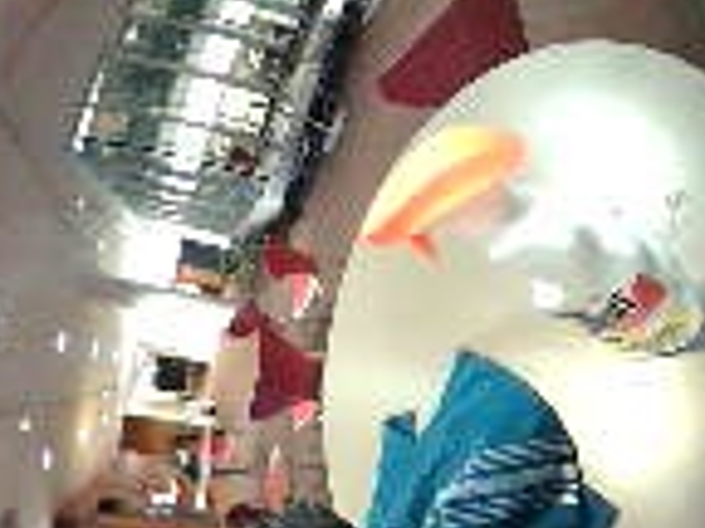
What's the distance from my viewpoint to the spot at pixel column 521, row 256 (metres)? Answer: 0.20
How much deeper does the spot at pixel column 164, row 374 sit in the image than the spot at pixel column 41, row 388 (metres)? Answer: 2.13
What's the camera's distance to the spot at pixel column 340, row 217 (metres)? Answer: 3.52
